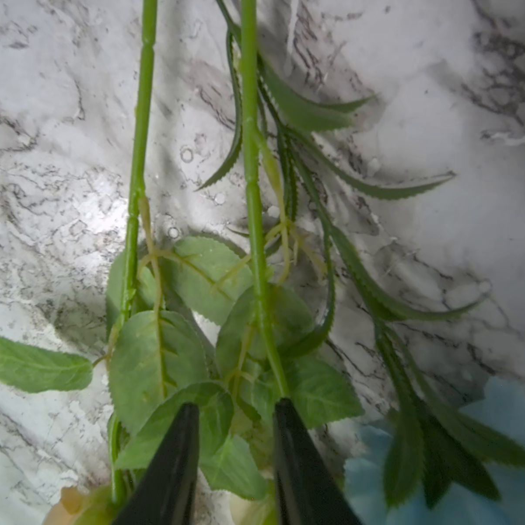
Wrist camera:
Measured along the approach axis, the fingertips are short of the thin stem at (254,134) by 0.041 m.
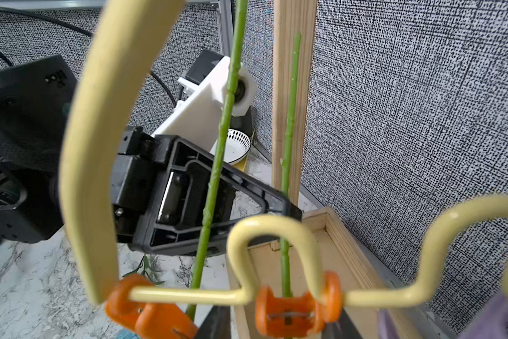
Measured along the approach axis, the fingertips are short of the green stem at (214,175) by 0.060 m.
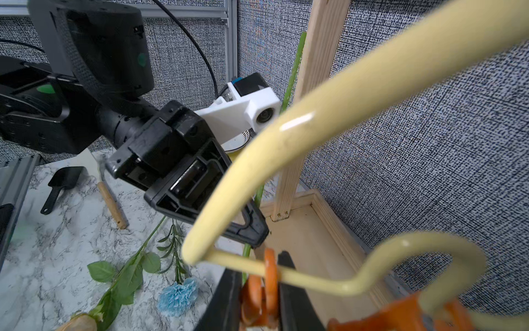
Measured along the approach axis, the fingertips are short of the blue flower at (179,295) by 0.132 m.
